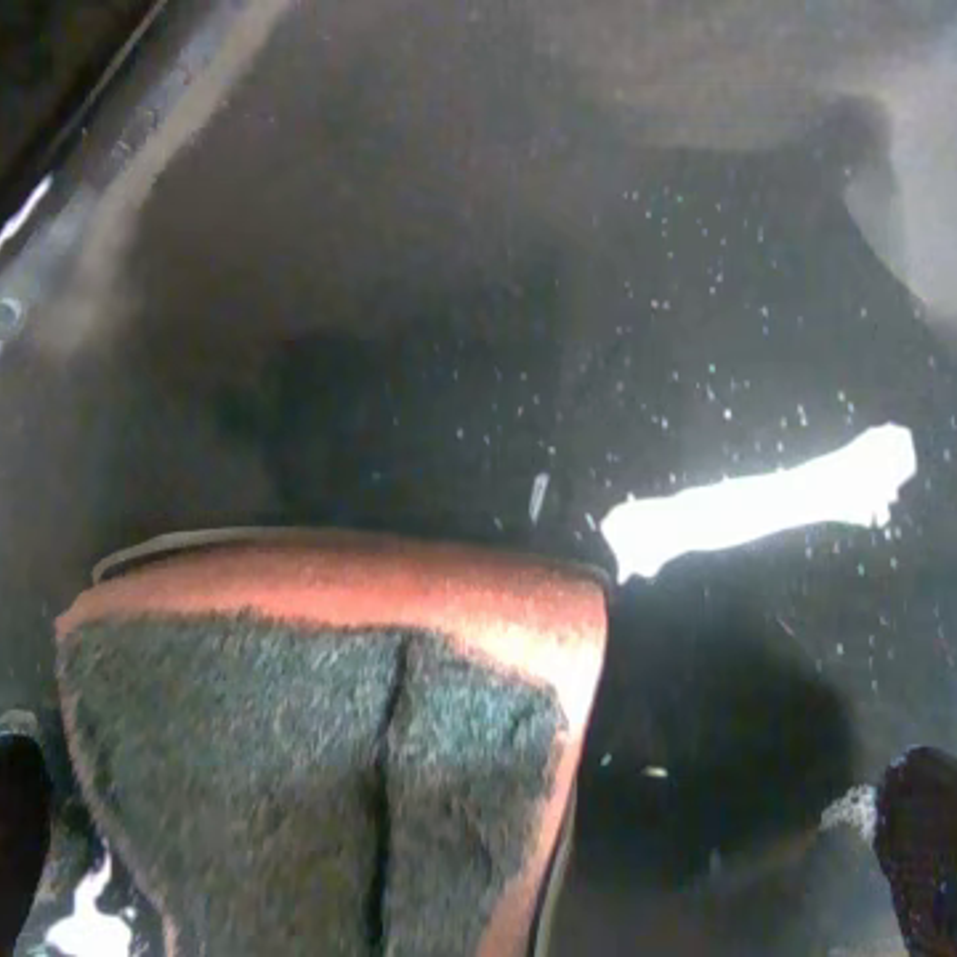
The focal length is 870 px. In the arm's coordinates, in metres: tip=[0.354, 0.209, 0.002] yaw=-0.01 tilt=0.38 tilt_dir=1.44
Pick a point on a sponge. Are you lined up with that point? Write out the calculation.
Sponge: pixel (325, 732)
Going straight down, the gripper lands at: (460, 787)
Offset right in the image: about -0.013 m
Offset up in the image: about 0.011 m
Image right, in the arm's axes = (cos(yaw), sin(yaw)) = (cos(-0.01), sin(-0.01)) = (1.000, -0.010)
Image up, in the arm's axes = (-sin(yaw), cos(yaw)) = (0.010, 1.000)
Move = offset right * image right + offset up * image up = -0.013 * (1.000, -0.010) + 0.011 * (0.010, 1.000) = (-0.013, 0.011) m
Target = tip + move = (0.354, 0.209) + (-0.013, 0.011) = (0.341, 0.220) m
Length of the move = sqrt((-0.013)^2 + 0.011^2) = 0.017 m
Lined up (within 0.02 m)? 0.017 < 0.02, so yes
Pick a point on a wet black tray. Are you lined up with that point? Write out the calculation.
Wet black tray: pixel (732, 317)
Going straight down, the gripper lands at: (460, 787)
Offset right in the image: about 0.030 m
Offset up in the image: about 0.052 m
Image right, in the arm's axes = (cos(yaw), sin(yaw)) = (cos(-0.01), sin(-0.01)) = (1.000, -0.010)
Image up, in the arm's axes = (-sin(yaw), cos(yaw)) = (0.010, 1.000)
Move = offset right * image right + offset up * image up = 0.030 * (1.000, -0.010) + 0.052 * (0.010, 1.000) = (0.031, 0.052) m
Target = tip + move = (0.354, 0.209) + (0.031, 0.052) = (0.385, 0.261) m
Length of the move = sqrt(0.031^2 + 0.052^2) = 0.061 m
Lined up (within 0.02 m)? 0.061 >= 0.02, so no
